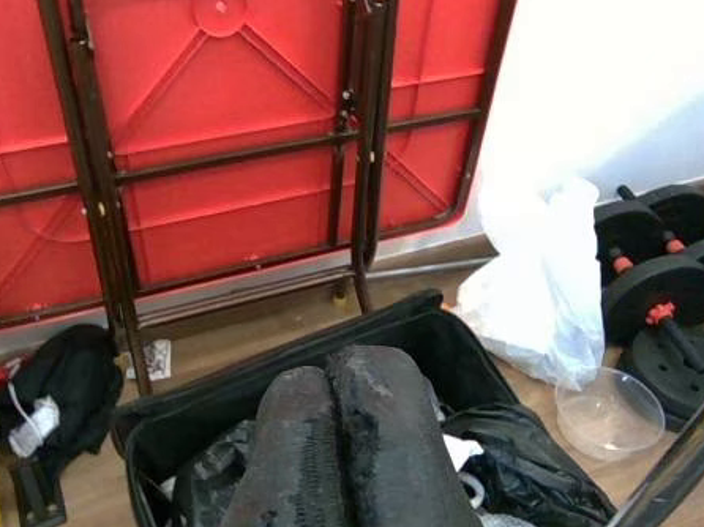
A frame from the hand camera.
Question: Estimate depth: point (x=38, y=231).
Answer: The depth is 80.4 centimetres.

Question: Which is further off, point (x=632, y=317) or point (x=32, y=434)?
Answer: Point (x=632, y=317) sits farther back.

Question: Check if point (x=63, y=98) is closer to camera than point (x=537, y=363). True or false?
Answer: true

